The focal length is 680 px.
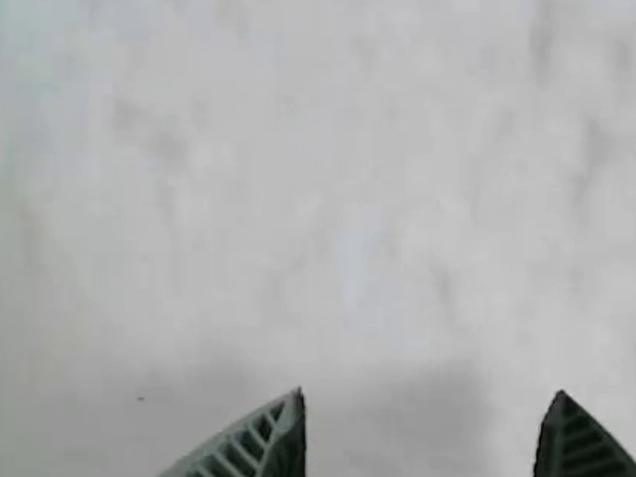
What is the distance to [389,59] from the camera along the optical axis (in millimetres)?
154

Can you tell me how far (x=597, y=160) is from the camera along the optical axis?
0.472 ft

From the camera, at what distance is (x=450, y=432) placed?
13.3cm

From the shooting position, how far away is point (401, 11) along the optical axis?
0.514ft

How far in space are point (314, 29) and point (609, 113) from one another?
6.7 cm

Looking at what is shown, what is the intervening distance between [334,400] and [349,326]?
0.61 inches

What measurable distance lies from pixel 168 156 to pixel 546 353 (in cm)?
9.1

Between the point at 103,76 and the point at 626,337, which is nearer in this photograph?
the point at 626,337

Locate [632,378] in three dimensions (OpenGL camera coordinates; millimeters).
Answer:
(62, -28, -132)

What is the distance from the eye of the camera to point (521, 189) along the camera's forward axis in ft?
0.47

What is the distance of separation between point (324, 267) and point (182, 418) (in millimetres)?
43

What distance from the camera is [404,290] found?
141 millimetres

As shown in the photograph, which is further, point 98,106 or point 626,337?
point 98,106

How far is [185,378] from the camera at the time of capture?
141 mm

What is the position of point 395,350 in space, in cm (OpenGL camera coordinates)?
(1.6, -2.3, -13.8)

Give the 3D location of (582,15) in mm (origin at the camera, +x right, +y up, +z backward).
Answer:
(58, 49, -152)

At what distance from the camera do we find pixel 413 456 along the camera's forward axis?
133mm

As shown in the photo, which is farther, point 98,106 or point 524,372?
point 98,106

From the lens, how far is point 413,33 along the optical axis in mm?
155

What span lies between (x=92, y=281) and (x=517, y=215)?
3.60 inches

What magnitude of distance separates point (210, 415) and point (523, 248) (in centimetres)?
7.3
